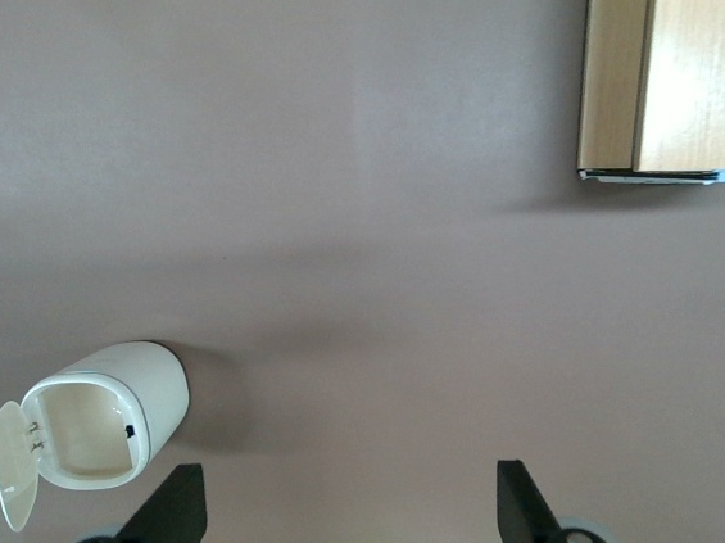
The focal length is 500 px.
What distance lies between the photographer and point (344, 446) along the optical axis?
648 mm

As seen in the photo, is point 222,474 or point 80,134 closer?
point 80,134

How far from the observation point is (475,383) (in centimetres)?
61.6

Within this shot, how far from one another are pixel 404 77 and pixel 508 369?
369 millimetres

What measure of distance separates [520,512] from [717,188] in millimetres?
598

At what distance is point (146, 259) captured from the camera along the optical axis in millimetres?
621

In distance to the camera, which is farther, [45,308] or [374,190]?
[45,308]

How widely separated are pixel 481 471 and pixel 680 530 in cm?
28.5

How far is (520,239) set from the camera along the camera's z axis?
577 mm

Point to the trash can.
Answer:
(105, 415)

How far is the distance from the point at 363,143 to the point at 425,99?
0.276 ft

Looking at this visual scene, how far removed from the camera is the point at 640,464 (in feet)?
2.03

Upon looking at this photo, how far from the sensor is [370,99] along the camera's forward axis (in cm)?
56.2

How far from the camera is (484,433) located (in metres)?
0.63

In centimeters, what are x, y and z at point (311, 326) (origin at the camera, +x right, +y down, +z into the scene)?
(-6.3, 6.9, 61.9)

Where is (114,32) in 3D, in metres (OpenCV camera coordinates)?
(-0.277, -0.268, 0.573)

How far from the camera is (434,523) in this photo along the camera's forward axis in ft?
2.17
